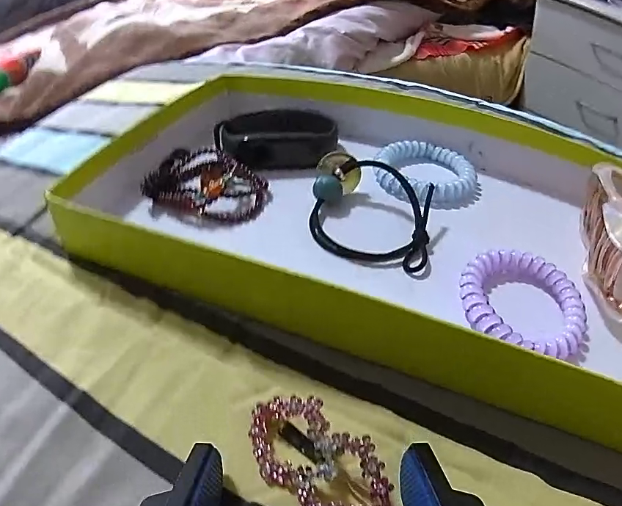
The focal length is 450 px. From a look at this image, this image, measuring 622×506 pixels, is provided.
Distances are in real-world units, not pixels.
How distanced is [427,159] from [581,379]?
0.531ft

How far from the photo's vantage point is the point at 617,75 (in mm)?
701

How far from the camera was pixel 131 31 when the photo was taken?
2.367 ft

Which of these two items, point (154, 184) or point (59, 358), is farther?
point (154, 184)

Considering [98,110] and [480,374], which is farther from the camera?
[98,110]

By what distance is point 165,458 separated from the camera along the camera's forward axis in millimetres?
119

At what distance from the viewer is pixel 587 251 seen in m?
0.183

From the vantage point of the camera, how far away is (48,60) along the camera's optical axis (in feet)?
2.420

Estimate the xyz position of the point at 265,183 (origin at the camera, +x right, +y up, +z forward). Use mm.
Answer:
(-21, 33, 212)

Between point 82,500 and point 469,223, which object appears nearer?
point 82,500

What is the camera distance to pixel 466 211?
204 millimetres

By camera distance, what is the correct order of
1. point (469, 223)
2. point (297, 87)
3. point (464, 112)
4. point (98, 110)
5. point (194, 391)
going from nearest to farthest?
1. point (194, 391)
2. point (469, 223)
3. point (464, 112)
4. point (297, 87)
5. point (98, 110)

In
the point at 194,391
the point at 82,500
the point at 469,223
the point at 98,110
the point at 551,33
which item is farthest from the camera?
the point at 551,33

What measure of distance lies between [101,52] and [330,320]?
72.7 centimetres

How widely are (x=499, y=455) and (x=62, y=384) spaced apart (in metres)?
0.149

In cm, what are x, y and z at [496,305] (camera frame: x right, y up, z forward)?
(7.0, -1.8, 16.0)

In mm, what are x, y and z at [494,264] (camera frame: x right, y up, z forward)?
(72, -3, 169)

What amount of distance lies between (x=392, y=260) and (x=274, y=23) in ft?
2.484

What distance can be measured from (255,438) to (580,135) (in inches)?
12.30

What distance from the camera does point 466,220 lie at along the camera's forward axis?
199 mm

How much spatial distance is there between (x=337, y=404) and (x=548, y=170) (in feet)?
0.569

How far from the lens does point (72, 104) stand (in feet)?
1.209

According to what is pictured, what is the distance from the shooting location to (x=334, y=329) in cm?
13.8
